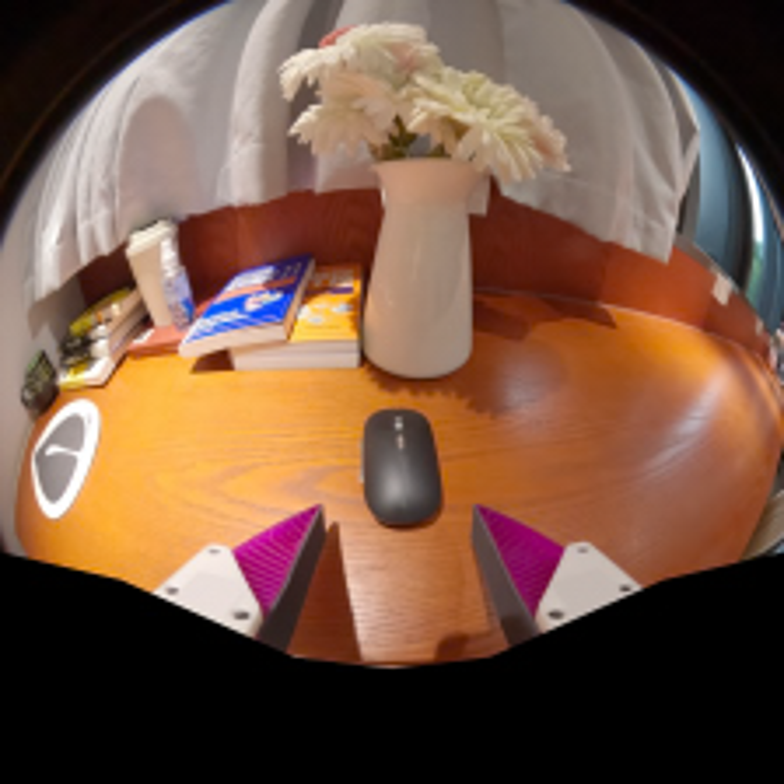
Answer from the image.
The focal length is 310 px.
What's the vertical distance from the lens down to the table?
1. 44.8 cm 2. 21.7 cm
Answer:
2
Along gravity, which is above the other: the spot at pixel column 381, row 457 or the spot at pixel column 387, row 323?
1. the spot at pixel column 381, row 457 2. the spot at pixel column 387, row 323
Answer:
2
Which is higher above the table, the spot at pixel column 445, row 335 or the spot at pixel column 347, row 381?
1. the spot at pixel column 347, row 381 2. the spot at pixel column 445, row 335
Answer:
2
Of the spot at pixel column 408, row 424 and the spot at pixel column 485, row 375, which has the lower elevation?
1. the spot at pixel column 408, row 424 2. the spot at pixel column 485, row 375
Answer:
2
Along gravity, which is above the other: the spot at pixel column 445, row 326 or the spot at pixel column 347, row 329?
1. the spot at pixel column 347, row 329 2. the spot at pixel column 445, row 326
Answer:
2
